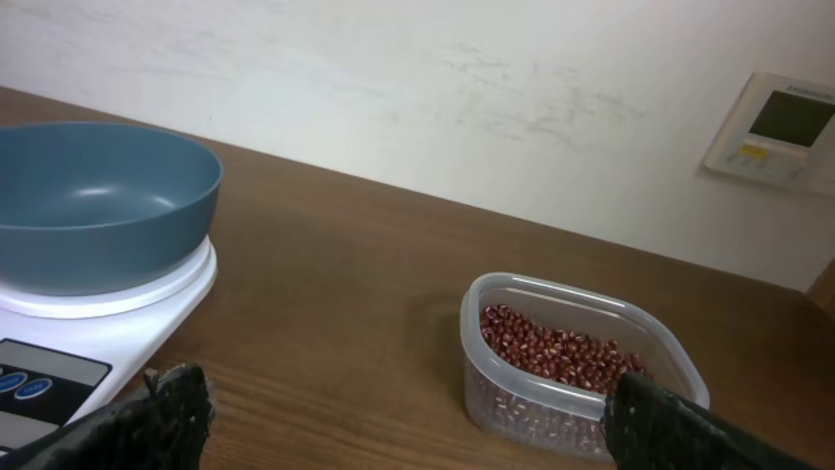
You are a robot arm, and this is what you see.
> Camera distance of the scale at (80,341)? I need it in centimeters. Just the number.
25.9
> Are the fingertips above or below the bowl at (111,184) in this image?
Below.
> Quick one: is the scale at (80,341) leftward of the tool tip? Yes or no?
Yes.
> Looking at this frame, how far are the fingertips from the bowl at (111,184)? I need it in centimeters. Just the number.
36.9
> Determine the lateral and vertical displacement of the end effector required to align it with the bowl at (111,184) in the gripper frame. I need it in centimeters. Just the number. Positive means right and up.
-25.5, -3.7
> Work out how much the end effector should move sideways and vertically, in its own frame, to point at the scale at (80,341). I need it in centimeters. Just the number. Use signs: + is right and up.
-20.7, -9.7
